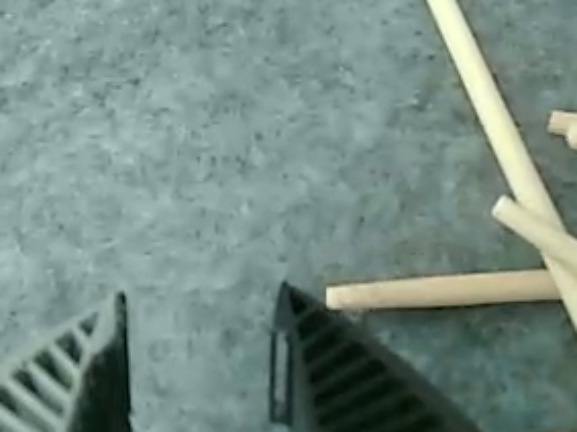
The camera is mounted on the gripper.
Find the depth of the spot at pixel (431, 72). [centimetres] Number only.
17.3
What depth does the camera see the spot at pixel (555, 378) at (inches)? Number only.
6.1
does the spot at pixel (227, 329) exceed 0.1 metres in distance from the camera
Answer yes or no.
Yes.
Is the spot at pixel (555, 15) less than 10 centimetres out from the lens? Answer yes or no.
No.
